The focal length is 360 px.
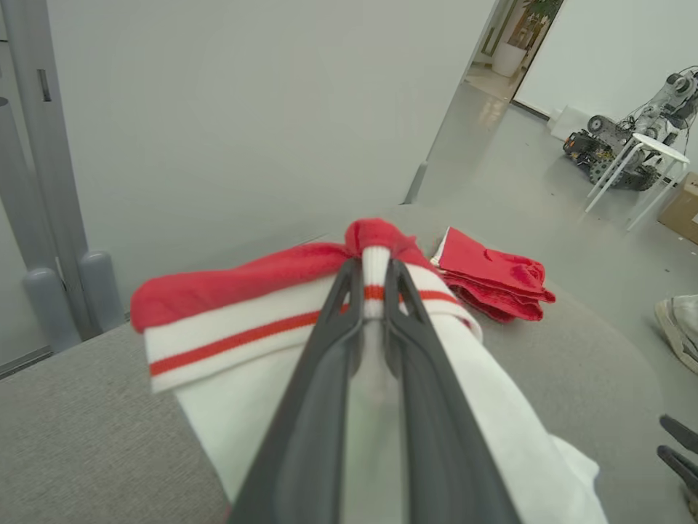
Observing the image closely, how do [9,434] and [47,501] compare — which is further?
[9,434]

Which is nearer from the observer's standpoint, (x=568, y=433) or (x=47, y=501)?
(x=47, y=501)

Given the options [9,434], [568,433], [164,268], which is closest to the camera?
[9,434]

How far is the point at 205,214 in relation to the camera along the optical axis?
2.150ft

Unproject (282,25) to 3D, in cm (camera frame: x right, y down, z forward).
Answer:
(-10.3, -36.8, 53.6)

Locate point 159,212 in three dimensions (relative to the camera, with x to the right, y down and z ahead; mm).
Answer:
(-310, -81, 585)

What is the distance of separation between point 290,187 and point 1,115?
18.90 inches

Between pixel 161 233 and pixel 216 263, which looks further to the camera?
pixel 216 263

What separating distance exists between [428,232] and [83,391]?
0.537m

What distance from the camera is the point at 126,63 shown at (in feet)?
1.385

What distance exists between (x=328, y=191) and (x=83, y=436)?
719 millimetres

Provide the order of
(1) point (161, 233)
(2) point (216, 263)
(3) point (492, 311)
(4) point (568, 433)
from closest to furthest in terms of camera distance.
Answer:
(4) point (568, 433), (3) point (492, 311), (1) point (161, 233), (2) point (216, 263)

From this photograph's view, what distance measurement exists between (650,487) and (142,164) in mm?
770

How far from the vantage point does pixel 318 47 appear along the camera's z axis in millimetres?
612

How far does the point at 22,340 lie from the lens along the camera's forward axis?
541 millimetres

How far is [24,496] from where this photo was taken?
223 millimetres

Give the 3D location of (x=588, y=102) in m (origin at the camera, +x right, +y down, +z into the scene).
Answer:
(2.207, -1.466, 3.077)

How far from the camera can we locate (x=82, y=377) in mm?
297

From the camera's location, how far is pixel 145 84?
0.452 m

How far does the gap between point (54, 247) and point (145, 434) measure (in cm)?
37.7

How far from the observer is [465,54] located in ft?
3.179

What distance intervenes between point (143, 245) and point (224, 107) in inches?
10.51

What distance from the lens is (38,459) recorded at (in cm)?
24.1
